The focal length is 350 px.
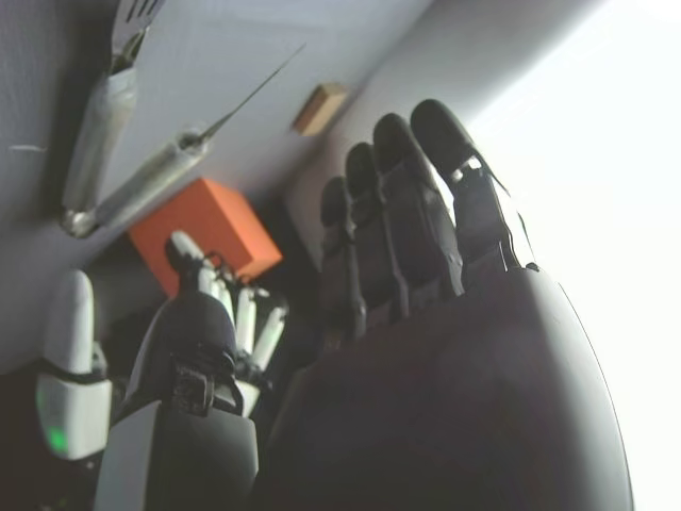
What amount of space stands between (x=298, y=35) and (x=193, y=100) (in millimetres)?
91

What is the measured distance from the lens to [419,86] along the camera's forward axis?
0.37 metres

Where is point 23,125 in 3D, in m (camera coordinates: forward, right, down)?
(0.181, -0.181, -0.078)

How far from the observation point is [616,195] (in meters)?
0.34

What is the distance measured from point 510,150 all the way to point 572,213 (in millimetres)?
95

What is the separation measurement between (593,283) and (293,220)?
417 mm

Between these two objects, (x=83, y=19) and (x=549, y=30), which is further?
(x=549, y=30)

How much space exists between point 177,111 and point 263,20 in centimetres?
8.9

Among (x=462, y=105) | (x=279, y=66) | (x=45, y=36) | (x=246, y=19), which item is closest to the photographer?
(x=45, y=36)

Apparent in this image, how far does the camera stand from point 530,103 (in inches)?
13.24

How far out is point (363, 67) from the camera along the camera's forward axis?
14.02 inches

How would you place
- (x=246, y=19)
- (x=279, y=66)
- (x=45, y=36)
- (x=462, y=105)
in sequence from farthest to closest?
(x=462, y=105) > (x=279, y=66) > (x=246, y=19) > (x=45, y=36)

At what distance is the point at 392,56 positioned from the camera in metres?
0.37

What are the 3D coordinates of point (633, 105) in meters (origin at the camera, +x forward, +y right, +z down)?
(0.303, 0.236, -0.146)

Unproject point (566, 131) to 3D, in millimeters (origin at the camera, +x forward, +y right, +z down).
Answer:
(336, 194, -135)

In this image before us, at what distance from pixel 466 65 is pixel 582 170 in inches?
6.11

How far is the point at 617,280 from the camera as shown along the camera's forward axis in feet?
1.26

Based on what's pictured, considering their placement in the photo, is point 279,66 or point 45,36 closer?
point 45,36

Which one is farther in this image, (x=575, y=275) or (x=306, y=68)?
(x=575, y=275)

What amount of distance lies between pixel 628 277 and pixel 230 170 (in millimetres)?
448

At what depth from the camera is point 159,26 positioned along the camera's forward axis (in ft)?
0.62

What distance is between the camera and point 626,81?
29.6 cm

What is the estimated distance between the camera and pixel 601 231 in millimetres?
368
